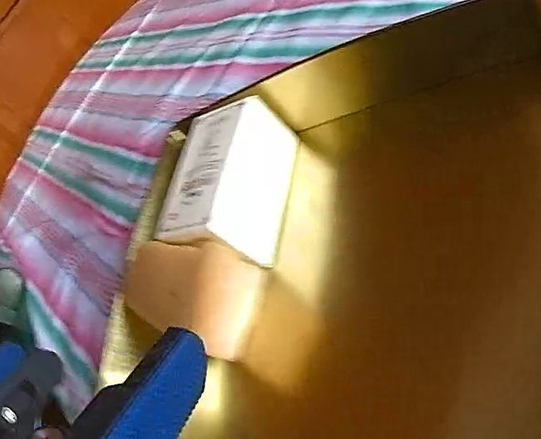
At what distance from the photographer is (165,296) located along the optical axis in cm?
26.7

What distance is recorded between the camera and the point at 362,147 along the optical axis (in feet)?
0.983

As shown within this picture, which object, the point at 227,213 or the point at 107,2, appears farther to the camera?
the point at 107,2

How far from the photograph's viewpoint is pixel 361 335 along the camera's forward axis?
0.241 meters

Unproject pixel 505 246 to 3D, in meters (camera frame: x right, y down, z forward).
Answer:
(0.105, 0.014, 0.214)

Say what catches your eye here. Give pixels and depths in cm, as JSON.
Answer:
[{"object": "white printed box", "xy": [227, 173], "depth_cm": 28.7}, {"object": "gold metal tray", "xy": [444, 331], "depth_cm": 21.5}, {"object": "yellow sponge", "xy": [194, 290], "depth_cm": 25.6}]

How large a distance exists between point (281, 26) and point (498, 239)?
1.009 ft

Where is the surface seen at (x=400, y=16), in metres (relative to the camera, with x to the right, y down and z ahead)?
(0.090, -0.149, 0.343)

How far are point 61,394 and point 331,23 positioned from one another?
15.08 inches

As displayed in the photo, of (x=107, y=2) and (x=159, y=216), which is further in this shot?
(x=107, y=2)

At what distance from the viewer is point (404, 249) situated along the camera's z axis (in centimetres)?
24.8

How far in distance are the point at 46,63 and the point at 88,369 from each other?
0.693 meters

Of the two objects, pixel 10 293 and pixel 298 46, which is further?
pixel 10 293

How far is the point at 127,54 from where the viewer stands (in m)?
0.680

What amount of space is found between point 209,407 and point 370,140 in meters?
0.185

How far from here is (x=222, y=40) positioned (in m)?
0.504

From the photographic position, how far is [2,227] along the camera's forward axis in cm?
68.6

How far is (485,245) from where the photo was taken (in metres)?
0.220
